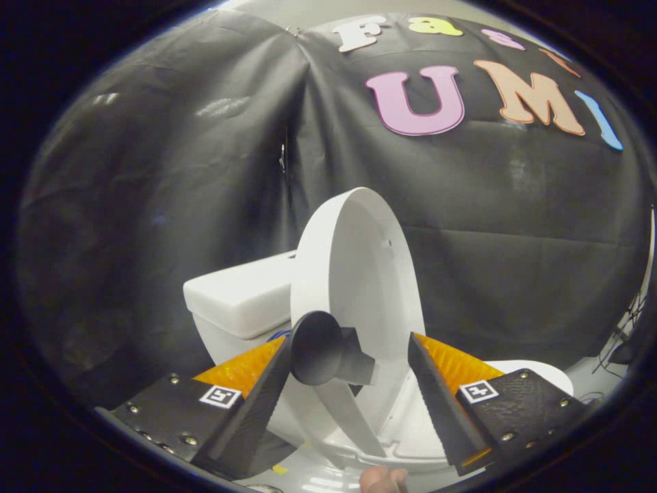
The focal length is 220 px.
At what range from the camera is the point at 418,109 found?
53.6cm

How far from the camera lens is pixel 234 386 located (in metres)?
0.077

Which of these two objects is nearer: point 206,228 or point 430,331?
point 206,228

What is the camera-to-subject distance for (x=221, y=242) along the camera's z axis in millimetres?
458

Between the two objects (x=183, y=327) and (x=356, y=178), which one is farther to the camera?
(x=356, y=178)

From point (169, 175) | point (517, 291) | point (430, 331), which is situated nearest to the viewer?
point (169, 175)

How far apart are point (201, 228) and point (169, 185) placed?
0.462ft

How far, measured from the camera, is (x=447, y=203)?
543 mm

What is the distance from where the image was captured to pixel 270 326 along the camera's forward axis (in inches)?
6.68

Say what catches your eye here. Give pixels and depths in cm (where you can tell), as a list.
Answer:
- dark round knob (321, 348)
- white toilet lid (358, 274)
- white tank (242, 298): 16.1 cm

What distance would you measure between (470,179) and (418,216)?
0.646 ft

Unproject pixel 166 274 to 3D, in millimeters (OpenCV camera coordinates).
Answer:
(-343, 62, 380)

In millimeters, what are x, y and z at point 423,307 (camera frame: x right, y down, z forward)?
(286, 214, 617)

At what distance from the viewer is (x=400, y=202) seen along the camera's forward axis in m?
0.619

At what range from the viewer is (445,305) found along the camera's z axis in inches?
22.71

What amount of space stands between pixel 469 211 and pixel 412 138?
11.79 inches

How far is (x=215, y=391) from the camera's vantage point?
0.217ft

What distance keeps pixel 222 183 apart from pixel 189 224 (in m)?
0.130
